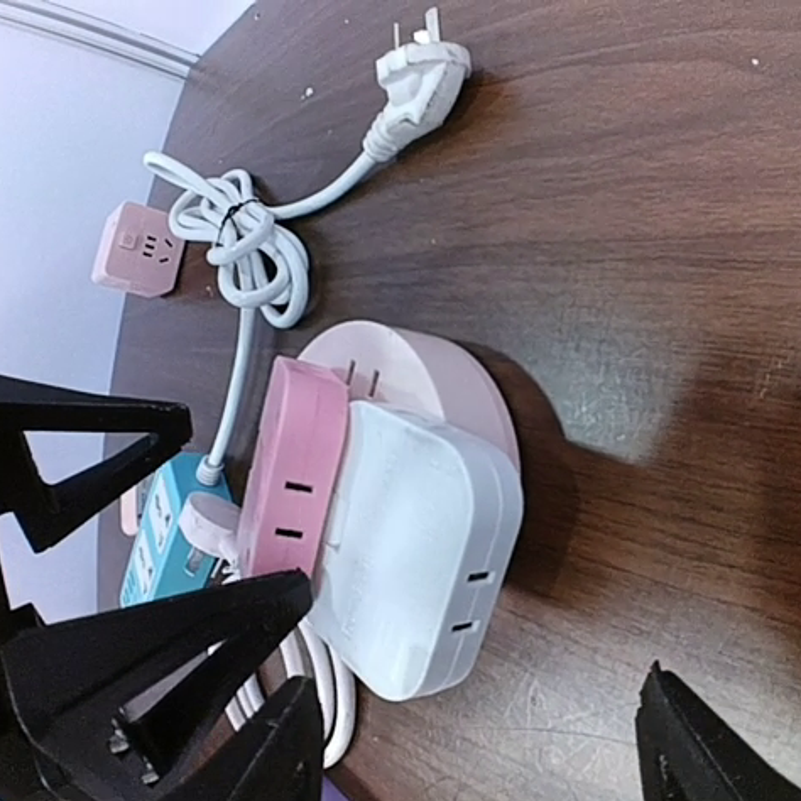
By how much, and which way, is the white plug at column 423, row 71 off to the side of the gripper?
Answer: Left by 1.9 centimetres
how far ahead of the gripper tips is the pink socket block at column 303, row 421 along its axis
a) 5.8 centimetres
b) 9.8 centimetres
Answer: a
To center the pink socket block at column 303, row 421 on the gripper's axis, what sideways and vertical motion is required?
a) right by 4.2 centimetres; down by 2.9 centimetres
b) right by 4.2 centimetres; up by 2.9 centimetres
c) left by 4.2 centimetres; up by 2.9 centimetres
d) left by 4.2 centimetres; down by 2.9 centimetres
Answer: c
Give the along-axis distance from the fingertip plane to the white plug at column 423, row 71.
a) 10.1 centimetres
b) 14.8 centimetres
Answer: b
